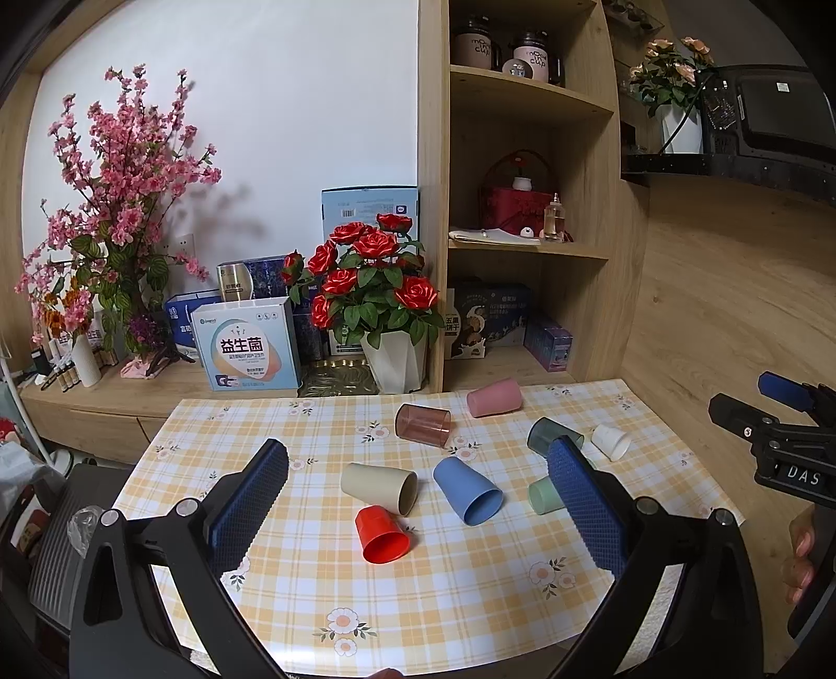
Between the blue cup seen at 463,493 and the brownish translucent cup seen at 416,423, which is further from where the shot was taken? It's the brownish translucent cup.
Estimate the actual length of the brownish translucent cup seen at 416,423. 10.3 cm.
